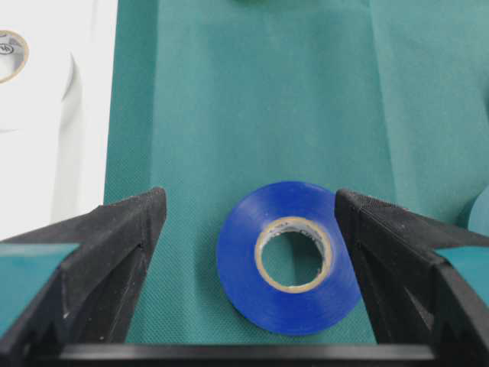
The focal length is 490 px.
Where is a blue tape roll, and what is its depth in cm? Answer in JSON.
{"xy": [283, 206], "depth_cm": 24.4}
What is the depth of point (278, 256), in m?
0.252
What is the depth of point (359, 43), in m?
0.298
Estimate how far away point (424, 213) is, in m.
0.258
